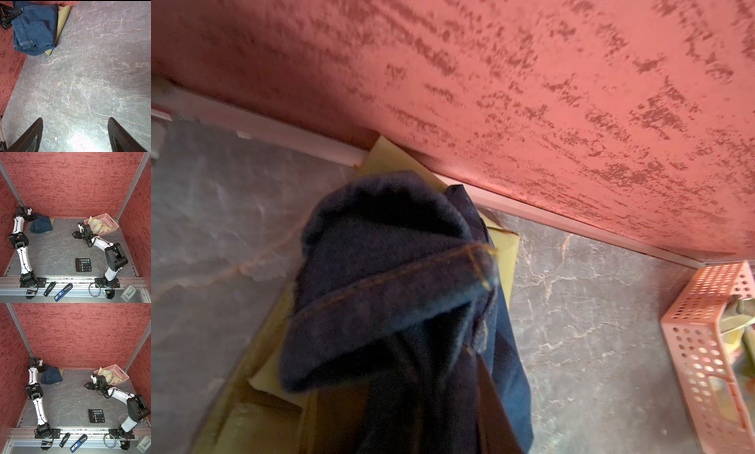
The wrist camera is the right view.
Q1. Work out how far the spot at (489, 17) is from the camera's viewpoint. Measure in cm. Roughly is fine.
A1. 13

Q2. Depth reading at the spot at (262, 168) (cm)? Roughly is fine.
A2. 19

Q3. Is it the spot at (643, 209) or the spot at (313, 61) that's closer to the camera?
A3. spot at (313, 61)

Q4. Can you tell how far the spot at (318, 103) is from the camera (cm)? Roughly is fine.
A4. 20

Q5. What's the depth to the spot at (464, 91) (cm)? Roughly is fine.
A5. 18

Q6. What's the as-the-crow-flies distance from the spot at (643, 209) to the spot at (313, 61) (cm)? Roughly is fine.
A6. 43

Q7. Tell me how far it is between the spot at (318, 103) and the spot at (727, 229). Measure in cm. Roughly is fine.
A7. 63

